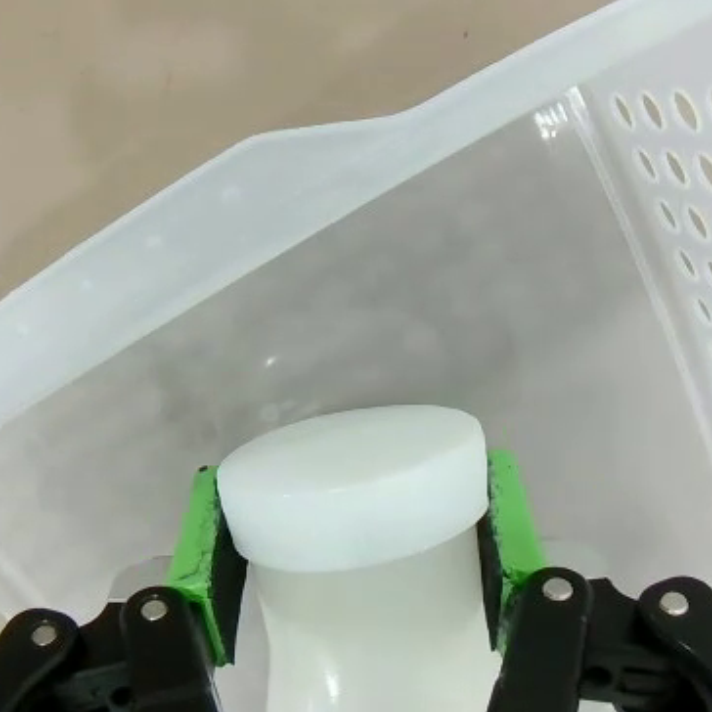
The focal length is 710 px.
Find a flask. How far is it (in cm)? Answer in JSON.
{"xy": [351, 468], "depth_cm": 12.7}
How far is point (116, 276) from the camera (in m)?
0.08
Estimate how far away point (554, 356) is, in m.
0.16
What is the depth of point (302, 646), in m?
0.13
